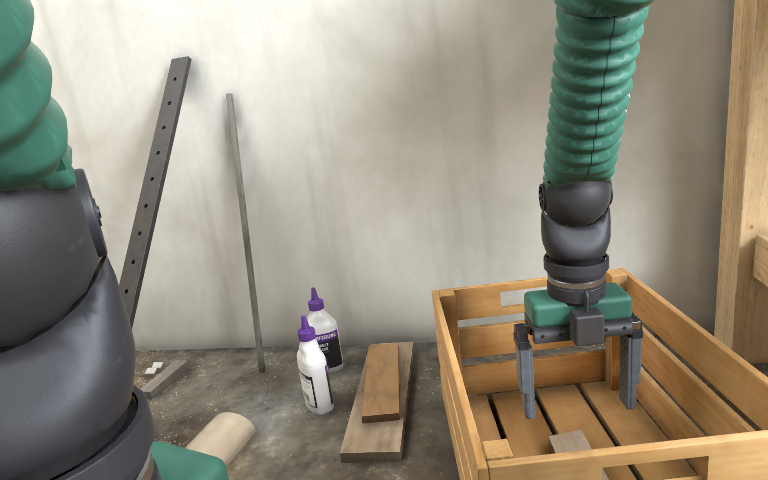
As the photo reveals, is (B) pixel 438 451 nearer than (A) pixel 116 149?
Yes

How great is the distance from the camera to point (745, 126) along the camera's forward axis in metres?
0.79

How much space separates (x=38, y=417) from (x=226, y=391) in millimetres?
916

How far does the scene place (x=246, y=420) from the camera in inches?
34.61

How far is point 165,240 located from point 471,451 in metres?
0.87

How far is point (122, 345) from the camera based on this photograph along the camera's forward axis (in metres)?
0.18

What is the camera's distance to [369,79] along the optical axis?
96.5cm

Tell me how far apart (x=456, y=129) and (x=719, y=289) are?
1.756ft

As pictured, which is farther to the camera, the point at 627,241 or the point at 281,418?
the point at 627,241

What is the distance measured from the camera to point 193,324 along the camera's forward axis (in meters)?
1.19

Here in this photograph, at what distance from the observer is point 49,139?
0.14 m

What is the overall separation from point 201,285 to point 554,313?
0.81 metres

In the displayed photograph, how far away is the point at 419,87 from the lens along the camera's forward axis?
954mm

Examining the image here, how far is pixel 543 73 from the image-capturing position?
0.91m

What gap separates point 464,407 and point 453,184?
0.54 meters

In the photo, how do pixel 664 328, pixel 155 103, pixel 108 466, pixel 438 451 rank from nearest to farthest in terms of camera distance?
pixel 108 466 < pixel 664 328 < pixel 438 451 < pixel 155 103

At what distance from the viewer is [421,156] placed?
0.99 m

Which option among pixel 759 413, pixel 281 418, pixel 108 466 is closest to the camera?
pixel 108 466

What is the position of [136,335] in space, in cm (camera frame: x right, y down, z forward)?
(-57.1, 22.1, 122.9)

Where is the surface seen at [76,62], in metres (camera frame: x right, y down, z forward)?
(-0.607, -0.350, 1.050)

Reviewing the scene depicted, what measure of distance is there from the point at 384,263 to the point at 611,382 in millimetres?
460

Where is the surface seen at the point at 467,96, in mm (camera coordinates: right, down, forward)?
(148, -255, 945)

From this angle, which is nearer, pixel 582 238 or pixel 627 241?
pixel 582 238
